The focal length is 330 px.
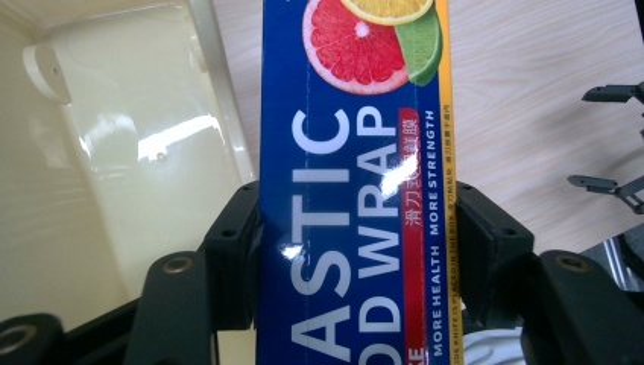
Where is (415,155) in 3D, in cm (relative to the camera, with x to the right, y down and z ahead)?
(2.5, -0.7, 8.8)

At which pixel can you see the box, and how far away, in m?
(353, 183), 0.087 m

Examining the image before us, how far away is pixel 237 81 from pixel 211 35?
182mm

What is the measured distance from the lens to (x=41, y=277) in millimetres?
224

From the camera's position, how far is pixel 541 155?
418 millimetres

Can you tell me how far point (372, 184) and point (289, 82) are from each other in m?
0.036

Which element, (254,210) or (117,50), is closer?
(254,210)

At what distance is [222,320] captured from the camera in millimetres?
76

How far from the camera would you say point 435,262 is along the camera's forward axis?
8.5cm

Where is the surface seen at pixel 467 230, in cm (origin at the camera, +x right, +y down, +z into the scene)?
(3.6, 1.2, 8.3)

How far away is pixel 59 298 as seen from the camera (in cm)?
23.3

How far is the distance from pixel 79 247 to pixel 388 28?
11.88 inches

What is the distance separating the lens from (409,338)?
82 mm

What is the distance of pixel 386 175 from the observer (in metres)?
0.088

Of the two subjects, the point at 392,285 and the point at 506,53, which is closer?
the point at 392,285

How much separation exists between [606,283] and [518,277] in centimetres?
1.6

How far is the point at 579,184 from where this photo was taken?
13.67 inches

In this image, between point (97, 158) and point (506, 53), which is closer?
point (97, 158)
